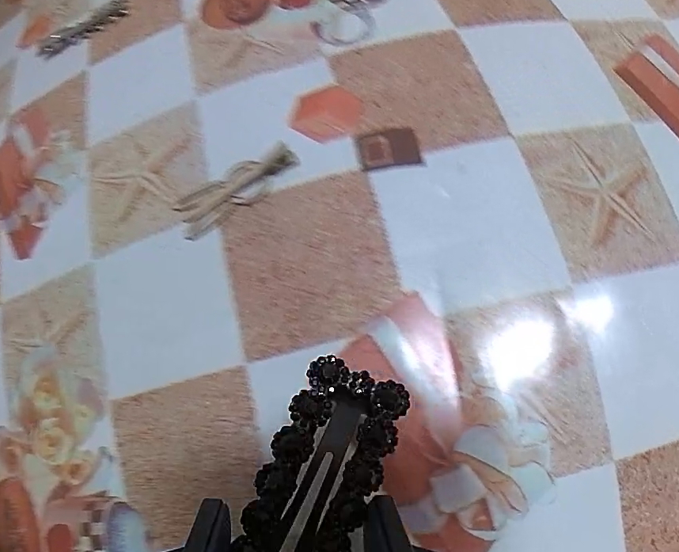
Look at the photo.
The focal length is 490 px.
In the comparison between the point at <596, 293> and the point at <204, 232>, the closer to the camera is the point at <596, 293>.
The image puts the point at <342, 319> at a depth of 178 millimetres.
In camera coordinates, the point at <529, 457> has a depth of 153 millimetres.
